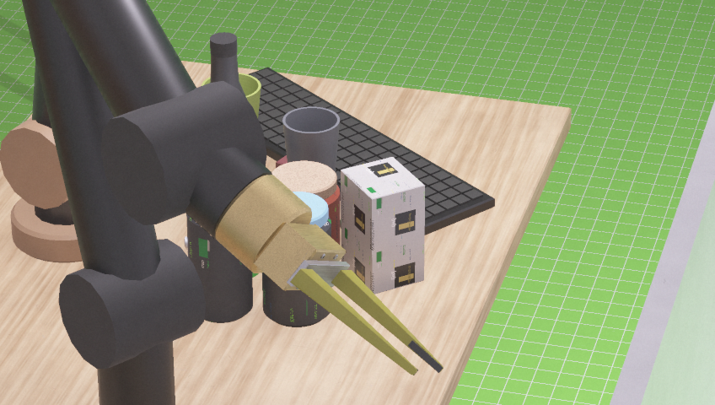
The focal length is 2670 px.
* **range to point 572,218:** 4.30 m
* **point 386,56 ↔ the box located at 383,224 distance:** 1.97 m
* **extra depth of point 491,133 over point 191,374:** 0.46 m
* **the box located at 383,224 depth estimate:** 2.87 m
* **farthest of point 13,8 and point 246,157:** point 13,8
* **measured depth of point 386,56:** 4.82 m
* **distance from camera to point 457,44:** 4.86 m
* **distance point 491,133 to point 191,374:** 0.63 m
